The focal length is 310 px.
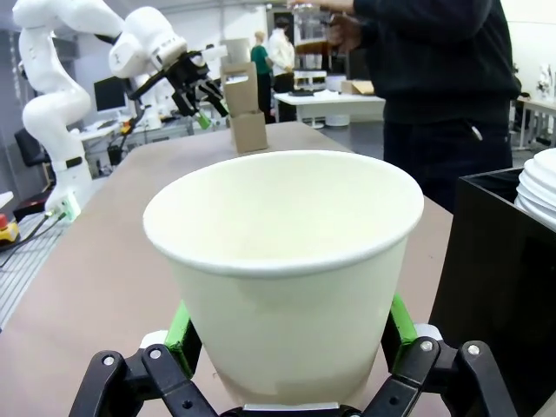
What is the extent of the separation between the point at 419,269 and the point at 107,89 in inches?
134.51

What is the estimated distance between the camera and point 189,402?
75 millimetres

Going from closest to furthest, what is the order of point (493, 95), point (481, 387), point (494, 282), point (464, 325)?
1. point (481, 387)
2. point (494, 282)
3. point (464, 325)
4. point (493, 95)

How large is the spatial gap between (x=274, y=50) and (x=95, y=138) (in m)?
2.937

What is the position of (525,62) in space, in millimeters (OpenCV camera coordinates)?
(5089, -3145, 4494)

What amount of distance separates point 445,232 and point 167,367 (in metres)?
0.374

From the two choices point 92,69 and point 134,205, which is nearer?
point 134,205

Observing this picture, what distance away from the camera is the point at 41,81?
0.692m

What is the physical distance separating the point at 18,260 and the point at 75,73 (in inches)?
245.48

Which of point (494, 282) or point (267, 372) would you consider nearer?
point (267, 372)

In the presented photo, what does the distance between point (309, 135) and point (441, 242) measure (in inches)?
23.73

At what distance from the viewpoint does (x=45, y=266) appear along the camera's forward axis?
377 mm

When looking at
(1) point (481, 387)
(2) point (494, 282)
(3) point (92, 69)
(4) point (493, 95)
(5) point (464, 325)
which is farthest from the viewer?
(3) point (92, 69)

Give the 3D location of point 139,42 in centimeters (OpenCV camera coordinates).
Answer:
(-31.7, -39.9, 60.4)

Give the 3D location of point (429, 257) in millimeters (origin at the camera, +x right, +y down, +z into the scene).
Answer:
(169, 46, 325)

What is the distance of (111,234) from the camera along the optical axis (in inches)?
17.67

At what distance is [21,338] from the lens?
246mm

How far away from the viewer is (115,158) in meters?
2.164

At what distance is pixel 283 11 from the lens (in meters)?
5.770

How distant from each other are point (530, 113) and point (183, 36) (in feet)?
21.700

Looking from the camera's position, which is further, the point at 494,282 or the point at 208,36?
the point at 208,36

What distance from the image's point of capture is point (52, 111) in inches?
27.09

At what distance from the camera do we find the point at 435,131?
0.506 metres
